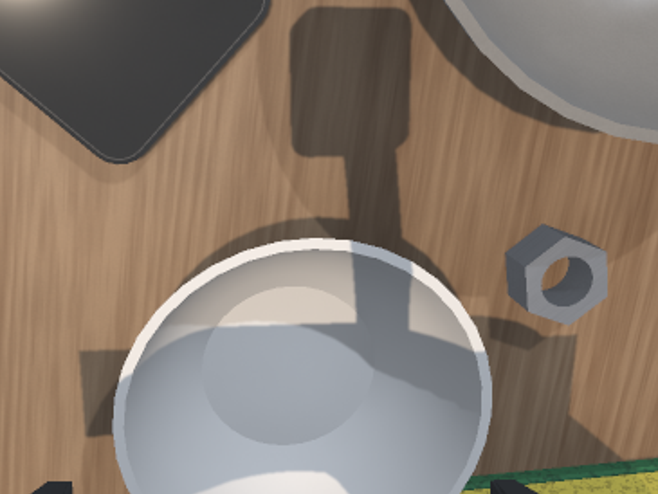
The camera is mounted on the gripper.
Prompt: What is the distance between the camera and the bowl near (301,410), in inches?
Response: 9.2

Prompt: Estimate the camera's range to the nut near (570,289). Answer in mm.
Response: 238

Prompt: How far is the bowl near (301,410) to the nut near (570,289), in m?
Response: 0.094

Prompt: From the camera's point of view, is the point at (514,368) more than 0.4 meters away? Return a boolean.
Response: False

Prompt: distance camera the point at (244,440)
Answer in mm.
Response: 233

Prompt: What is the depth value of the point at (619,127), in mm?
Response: 171

